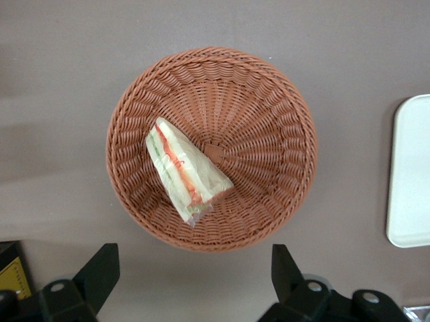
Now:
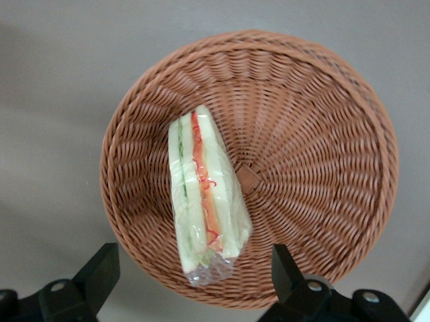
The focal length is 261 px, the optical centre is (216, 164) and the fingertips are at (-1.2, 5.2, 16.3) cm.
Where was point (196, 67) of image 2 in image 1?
[142, 95]
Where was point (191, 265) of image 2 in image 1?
[187, 215]
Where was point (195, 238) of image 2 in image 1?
[182, 198]
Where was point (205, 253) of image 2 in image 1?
[192, 204]
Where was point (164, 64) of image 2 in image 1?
[121, 102]
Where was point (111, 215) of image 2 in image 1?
[133, 215]
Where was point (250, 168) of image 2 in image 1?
[211, 144]
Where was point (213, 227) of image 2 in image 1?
[190, 187]
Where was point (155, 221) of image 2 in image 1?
[167, 210]
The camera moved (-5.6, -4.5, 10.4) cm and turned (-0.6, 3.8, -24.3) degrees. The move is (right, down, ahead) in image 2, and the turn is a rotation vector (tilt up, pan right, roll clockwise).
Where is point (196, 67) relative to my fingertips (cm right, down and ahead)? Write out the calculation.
Same point in image 1: (142, 95)
Lens distortion: small
With the camera's turn undone = (142, 95) rotated by (0.6, -3.8, 24.3) degrees = (160, 62)
Parallax in x = 160 - 196 = -36 px
Pixels from centre = 160 - 216 = -56 px
Depth = (focal length * move right - pixels from centre * move ahead) / parallax = (261 * (-5.6) - (-56) * 10.4) / (-36) = (-1461.6 - (-582.4)) / (-36) = -879.2 / (-36) = 24.4 cm
Right of the camera = (x - centre x) * depth / focal length = (196 - 216) * 24.4 / 261 = -1.9 cm
Down from the camera = (y - centre y) * depth / focal length = (67 - 164) * 24.4 / 261 = -9.1 cm
Offset = (right, down, depth) - fingertips = (-1.9, -9.1, 24.4) - (-1.2, 5.2, 16.3) = (-0.7, -14.3, 8.1) cm
Between the fingers? no
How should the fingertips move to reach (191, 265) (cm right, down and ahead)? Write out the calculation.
Same point in image 1: (187, 215)
Lens distortion: small
With the camera's turn undone = (187, 215) rotated by (0.6, -3.8, 24.3) degrees = (152, 193)
Parallax in y = 193 - 265 = -72 px
Pixels from centre = 193 - 164 = 29 px
Depth = (focal length * move down - pixels from centre * move ahead) / parallax = (261 * (-4.5) - 29 * 10.4) / (-72) = (-1174.5 - 301.6) / (-72) = -1476.1 / (-72) = 20.5 cm
Right of the camera = (x - centre x) * depth / focal length = (191 - 216) * 20.5 / 261 = -2.0 cm
Down from the camera = (y - centre y) * depth / focal length = (265 - 164) * 20.5 / 261 = 7.9 cm
Offset = (right, down, depth) - fingertips = (-2.0, 7.9, 20.5) - (-1.2, 5.2, 16.3) = (-0.8, 2.7, 4.2) cm
Between the fingers? no
